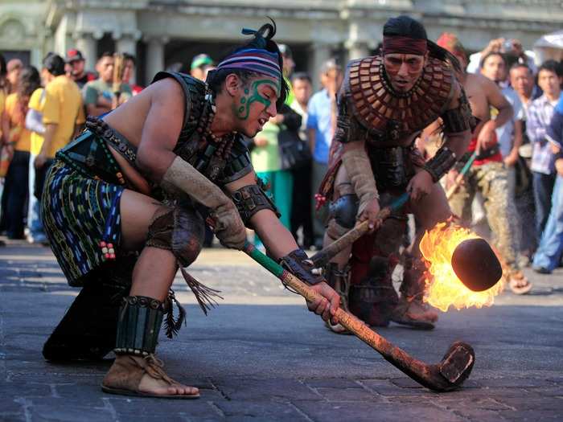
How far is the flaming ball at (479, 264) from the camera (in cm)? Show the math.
Edges: (461, 241), (490, 288)
Real size ≈ 23.1 cm
Size in the image = √((490 - 461)² + (288 - 241)²) = 55 px
Focal length ≈ 2160 px
Depth = focal length · real size / size in the image = 2160 · 23.1 / 55 = 907.2 cm
